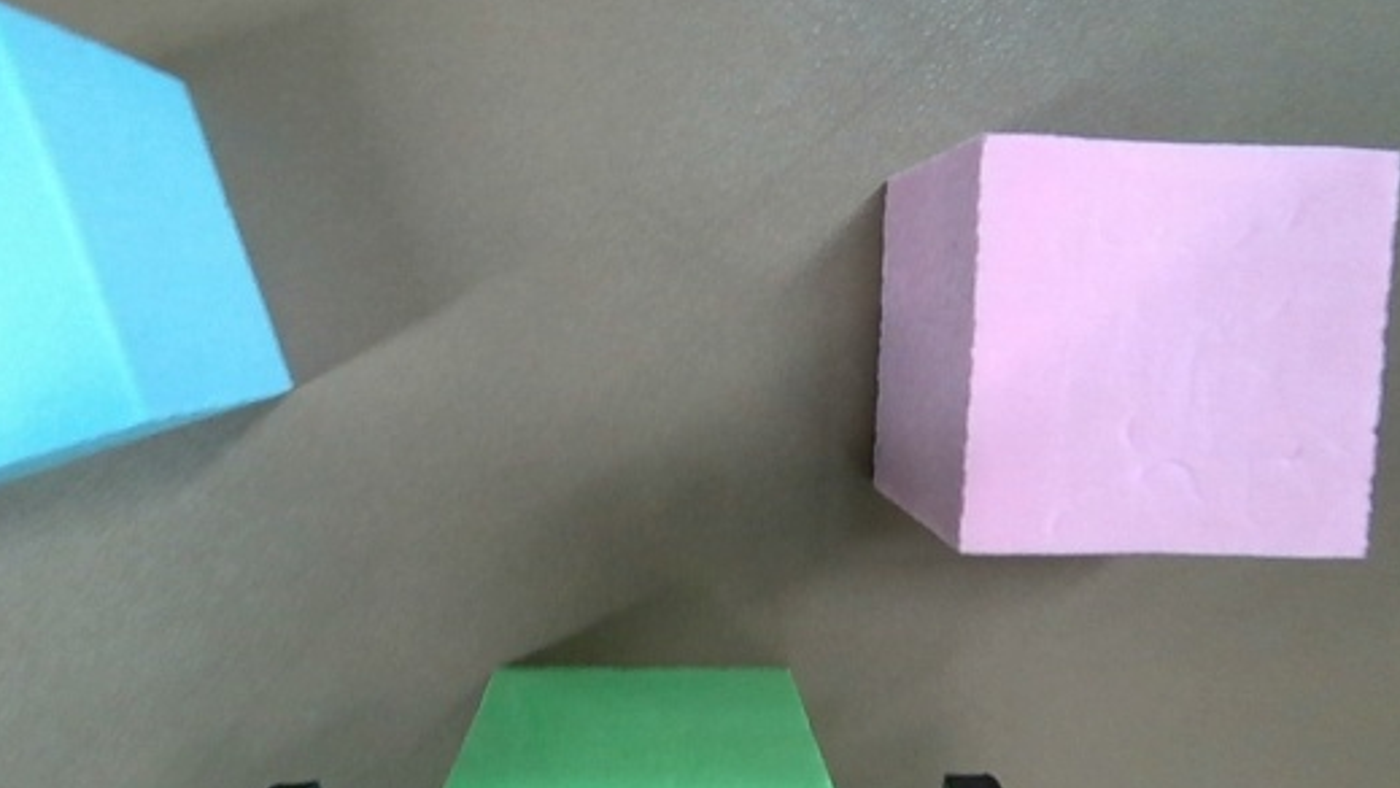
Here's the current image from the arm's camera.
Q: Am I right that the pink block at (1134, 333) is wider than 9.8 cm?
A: Nope.
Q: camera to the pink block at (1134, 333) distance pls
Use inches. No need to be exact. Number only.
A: 6
